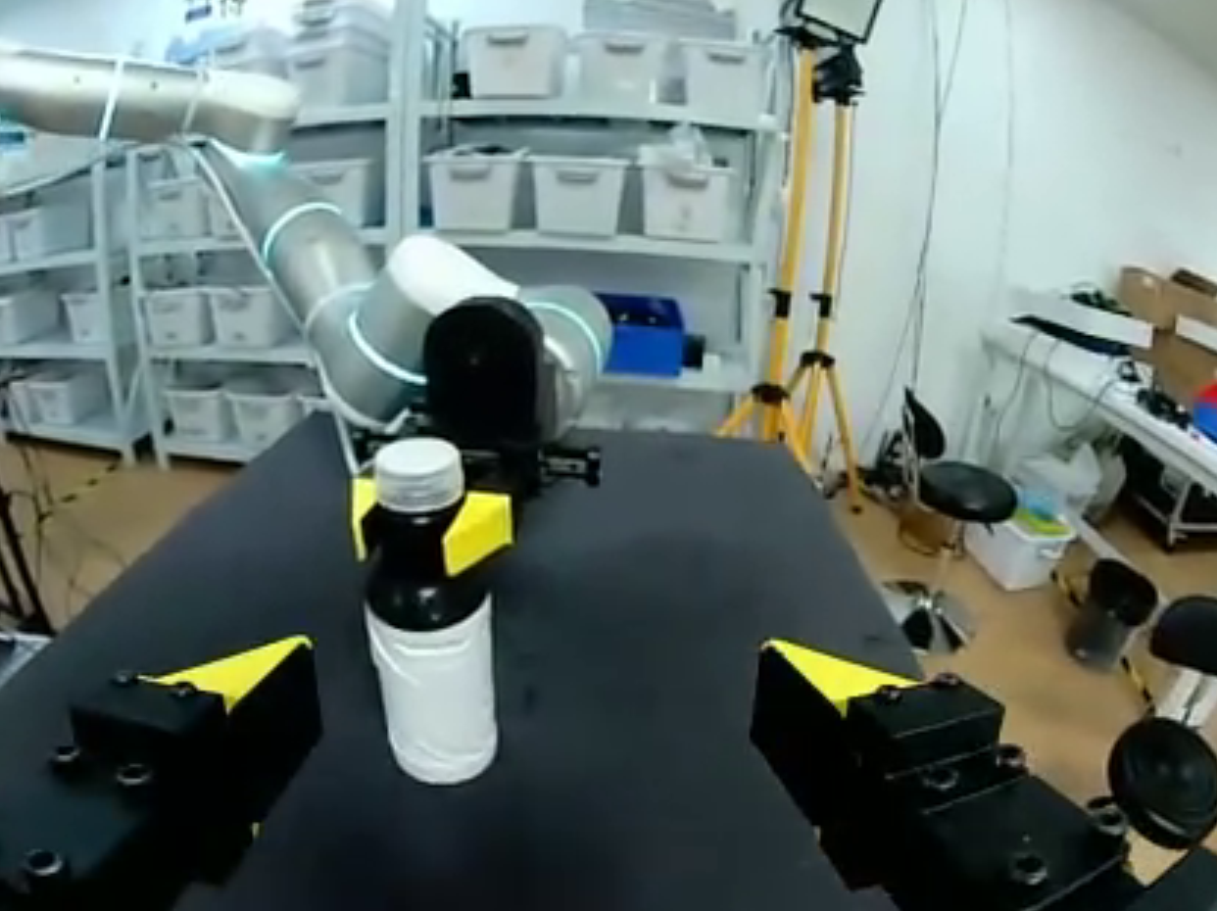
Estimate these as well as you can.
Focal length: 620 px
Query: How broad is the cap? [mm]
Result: 39 mm
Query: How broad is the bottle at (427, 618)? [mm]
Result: 58 mm
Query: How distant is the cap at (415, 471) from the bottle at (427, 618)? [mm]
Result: 70 mm
